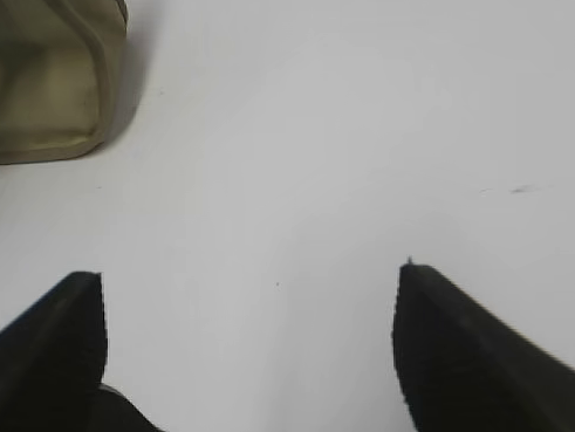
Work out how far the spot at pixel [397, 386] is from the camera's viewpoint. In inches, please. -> 12.5
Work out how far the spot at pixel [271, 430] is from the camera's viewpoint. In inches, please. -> 12.2
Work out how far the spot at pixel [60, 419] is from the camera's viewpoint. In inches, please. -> 3.8
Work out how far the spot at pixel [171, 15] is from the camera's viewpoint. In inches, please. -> 19.8
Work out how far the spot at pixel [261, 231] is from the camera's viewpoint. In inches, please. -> 14.8
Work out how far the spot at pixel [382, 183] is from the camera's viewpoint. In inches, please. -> 15.2
